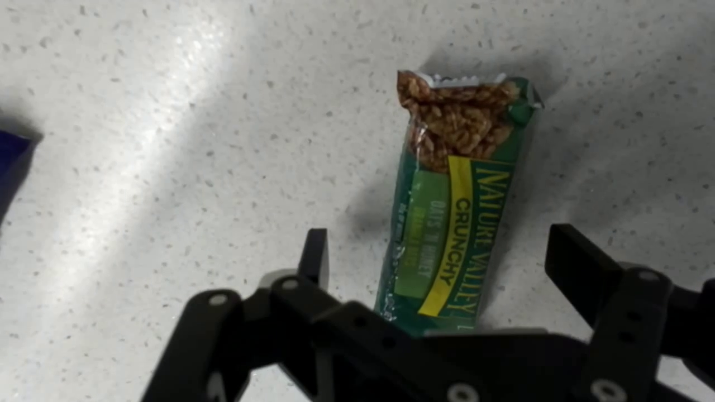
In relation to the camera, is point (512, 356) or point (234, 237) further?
point (234, 237)

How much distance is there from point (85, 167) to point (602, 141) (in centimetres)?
21.5

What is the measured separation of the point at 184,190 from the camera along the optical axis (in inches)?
6.93

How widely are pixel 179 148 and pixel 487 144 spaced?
0.404 feet

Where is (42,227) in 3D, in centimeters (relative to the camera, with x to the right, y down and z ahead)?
(-14.3, 1.4, 18.3)

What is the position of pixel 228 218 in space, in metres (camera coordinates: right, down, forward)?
(-0.058, 0.010, 0.179)

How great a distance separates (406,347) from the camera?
0.081 metres

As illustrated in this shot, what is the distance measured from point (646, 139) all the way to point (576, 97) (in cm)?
3.4

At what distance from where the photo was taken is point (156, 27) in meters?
0.155

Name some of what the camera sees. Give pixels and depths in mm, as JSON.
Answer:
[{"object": "green packet", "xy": [447, 223], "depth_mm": 152}]

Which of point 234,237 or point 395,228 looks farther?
point 234,237

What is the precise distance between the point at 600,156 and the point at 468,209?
0.212 ft

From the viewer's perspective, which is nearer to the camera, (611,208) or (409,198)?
(409,198)

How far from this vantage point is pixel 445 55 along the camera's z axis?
156 mm

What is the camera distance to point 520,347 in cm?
9.1

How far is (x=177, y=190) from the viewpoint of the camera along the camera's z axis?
176mm

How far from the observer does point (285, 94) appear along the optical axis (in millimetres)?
162

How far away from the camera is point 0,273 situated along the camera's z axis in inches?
7.52
